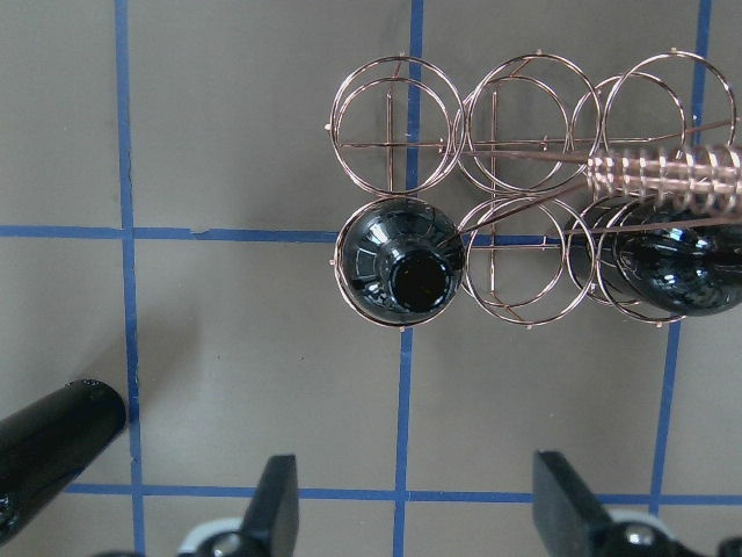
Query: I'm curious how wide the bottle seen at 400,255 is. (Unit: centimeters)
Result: ~8 cm
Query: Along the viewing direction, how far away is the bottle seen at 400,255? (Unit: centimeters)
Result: ~21 cm
